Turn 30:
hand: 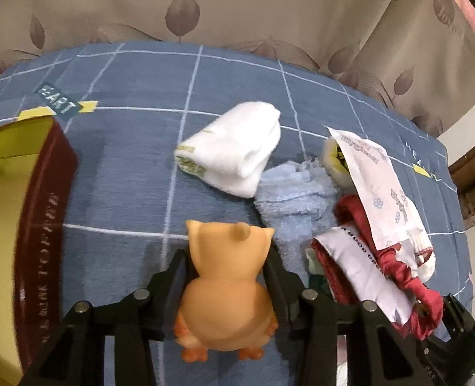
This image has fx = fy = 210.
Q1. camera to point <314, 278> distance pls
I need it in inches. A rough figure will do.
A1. 5 in

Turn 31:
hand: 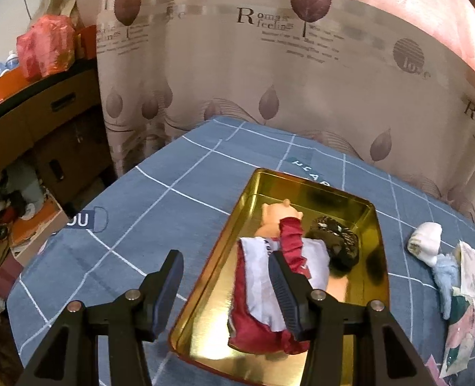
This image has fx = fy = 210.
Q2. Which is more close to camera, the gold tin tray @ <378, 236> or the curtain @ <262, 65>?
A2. the gold tin tray

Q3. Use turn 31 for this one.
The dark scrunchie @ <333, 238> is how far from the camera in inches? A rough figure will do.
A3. 9 in

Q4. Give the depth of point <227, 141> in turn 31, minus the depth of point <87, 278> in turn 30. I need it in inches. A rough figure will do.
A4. 12 in

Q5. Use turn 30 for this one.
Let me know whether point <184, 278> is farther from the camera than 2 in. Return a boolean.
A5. true

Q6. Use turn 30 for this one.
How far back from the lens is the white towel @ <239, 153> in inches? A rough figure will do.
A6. 5 in

